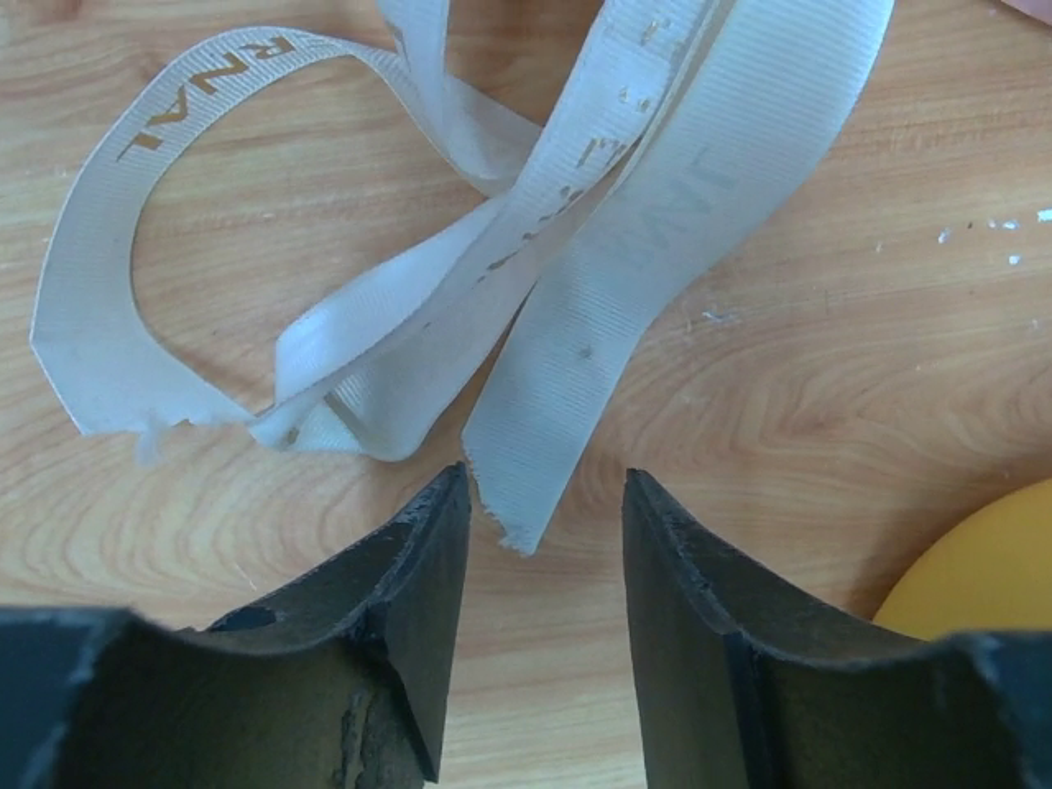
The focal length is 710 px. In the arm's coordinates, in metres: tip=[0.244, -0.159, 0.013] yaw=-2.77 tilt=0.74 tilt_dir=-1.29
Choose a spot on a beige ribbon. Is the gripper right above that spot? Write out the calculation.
Beige ribbon: pixel (664, 181)
Spot straight below the gripper: (543, 478)
Gap right in the picture ~ 0.015 m
Gap up in the picture ~ 0.058 m
Picture right, in the arm's axes = (cos(yaw), sin(yaw)) = (cos(-2.77), sin(-2.77)) = (-0.932, -0.363)
Picture up, in the arm's axes = (-sin(yaw), cos(yaw)) = (0.363, -0.932)
Move = gap right * picture right + gap up * picture up = 0.015 * (-0.932, -0.363) + 0.058 * (0.363, -0.932) = (0.007, -0.060) m
Target = tip + move = (0.244, -0.159) + (0.007, -0.060) = (0.251, -0.219) m
Length of the move = sqrt(0.007**2 + (-0.060)**2) = 0.060 m
Lined up (within 0.02 m)? 0.060 >= 0.02, so no
